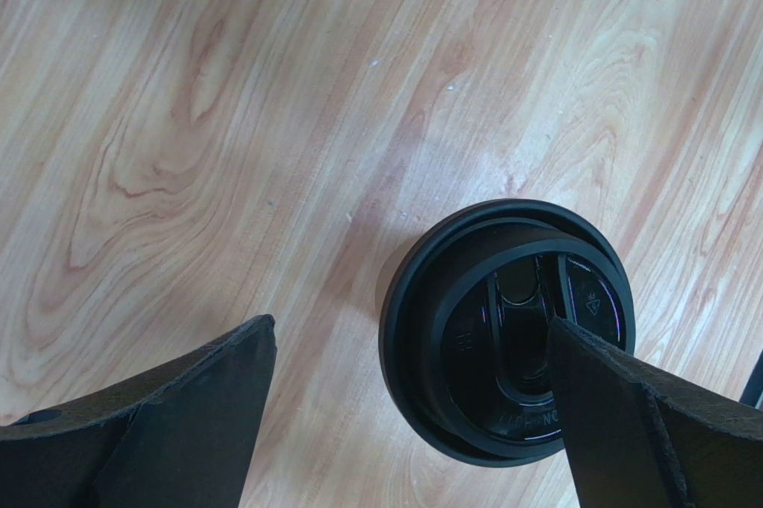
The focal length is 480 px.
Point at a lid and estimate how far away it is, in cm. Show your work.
Position in the image: (488, 334)
Opposite edges: (422, 437), (582, 217)
Size in pixels = sqrt((582 - 422)**2 + (437 - 217)**2) = 272 px
Actual size ~ 8.9 cm
Distance from the camera = focal length * actual size / size in pixels = 480 * 8.9 / 272 = 15.7 cm
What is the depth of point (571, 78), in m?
0.260
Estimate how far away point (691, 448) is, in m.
0.072
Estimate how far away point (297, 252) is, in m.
0.234
